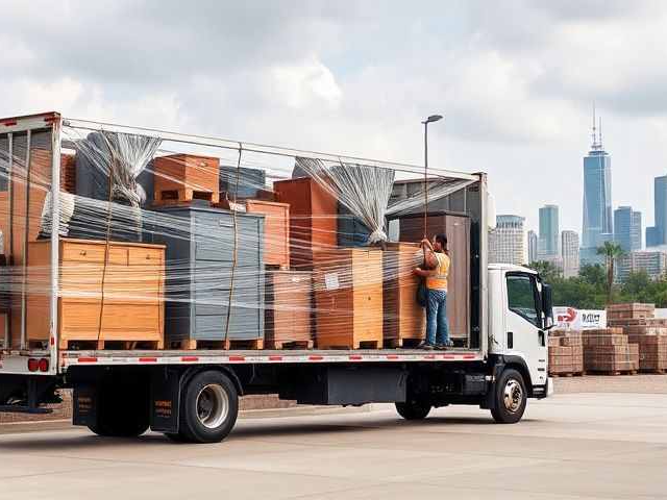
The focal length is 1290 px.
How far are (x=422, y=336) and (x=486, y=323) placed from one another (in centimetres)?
157

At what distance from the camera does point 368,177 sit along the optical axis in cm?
1807

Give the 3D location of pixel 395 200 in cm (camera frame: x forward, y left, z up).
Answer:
(1908, -92, 73)

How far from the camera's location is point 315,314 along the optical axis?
1723cm

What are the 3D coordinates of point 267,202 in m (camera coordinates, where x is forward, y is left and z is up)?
(16.63, 0.86, 0.61)

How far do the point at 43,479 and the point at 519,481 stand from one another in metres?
4.51

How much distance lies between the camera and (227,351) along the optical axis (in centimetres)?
1579

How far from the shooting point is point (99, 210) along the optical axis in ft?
48.7

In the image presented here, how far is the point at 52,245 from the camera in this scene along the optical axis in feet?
46.5

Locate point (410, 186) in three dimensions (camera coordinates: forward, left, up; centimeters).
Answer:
(1930, -115, 95)

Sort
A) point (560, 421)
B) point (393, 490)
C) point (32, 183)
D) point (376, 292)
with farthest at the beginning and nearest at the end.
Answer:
1. point (560, 421)
2. point (376, 292)
3. point (32, 183)
4. point (393, 490)

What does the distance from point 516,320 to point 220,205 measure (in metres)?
6.44

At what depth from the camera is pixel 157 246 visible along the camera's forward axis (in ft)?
50.0

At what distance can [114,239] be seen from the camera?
49.5 feet

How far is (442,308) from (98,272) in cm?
599

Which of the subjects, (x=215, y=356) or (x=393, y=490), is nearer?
(x=393, y=490)

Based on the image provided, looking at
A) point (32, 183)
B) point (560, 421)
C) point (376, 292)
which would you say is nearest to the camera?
point (32, 183)

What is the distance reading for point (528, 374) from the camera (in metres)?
20.7

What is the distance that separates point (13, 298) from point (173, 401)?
2.28 meters

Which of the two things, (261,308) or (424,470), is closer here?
(424,470)

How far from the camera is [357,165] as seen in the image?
58.6 ft

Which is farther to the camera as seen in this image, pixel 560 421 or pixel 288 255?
pixel 560 421

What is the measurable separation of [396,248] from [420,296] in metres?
0.84
